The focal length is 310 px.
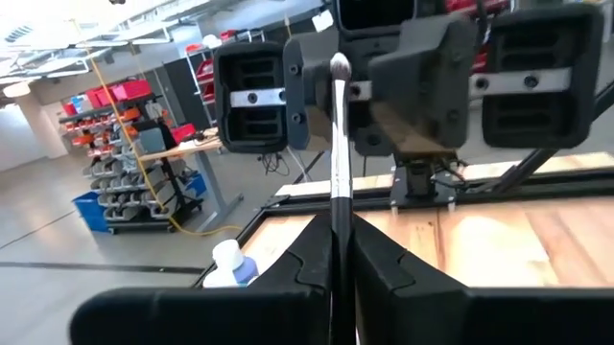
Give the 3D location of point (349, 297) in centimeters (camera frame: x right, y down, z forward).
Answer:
(1.1, 3.2, 8.2)

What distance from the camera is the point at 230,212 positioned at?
300.1 cm

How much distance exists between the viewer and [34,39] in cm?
418.3

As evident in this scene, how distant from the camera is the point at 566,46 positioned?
14.2 centimetres

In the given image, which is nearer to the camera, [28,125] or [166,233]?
[166,233]

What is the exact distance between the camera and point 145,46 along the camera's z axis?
16.121ft

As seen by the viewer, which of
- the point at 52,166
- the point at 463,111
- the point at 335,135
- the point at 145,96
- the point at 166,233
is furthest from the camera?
the point at 52,166

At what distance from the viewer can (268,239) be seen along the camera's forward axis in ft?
2.173

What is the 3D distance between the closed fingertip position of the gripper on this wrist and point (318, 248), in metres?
0.034

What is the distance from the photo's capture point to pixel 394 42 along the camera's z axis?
16.6 cm

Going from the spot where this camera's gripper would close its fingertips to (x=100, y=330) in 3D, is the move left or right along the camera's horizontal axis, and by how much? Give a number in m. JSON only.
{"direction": "left", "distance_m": 0.035}

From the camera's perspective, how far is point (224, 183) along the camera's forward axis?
3858 millimetres

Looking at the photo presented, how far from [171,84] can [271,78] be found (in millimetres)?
5573

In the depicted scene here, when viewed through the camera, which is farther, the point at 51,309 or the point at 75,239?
the point at 75,239

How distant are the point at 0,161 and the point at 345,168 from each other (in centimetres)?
642.7

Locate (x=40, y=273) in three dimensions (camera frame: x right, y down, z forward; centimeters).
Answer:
(-238.0, 87.2, 272.2)

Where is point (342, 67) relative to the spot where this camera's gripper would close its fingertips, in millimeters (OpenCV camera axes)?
(2, -60, 7)

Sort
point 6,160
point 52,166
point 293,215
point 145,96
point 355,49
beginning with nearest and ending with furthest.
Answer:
point 355,49
point 293,215
point 145,96
point 6,160
point 52,166

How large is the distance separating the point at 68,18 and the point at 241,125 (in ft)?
18.583

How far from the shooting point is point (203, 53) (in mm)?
4990

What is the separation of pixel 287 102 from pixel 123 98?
9.314 ft

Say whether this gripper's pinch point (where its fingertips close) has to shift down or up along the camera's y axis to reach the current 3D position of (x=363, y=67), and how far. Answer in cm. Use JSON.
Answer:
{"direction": "up", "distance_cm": 7.7}

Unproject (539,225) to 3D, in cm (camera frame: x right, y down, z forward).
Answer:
(36.3, 8.0, 48.6)

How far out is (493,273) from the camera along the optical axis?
16.51 inches

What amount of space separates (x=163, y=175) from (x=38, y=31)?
329.5 centimetres

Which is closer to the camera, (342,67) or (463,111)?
(342,67)

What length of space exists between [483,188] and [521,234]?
132 mm
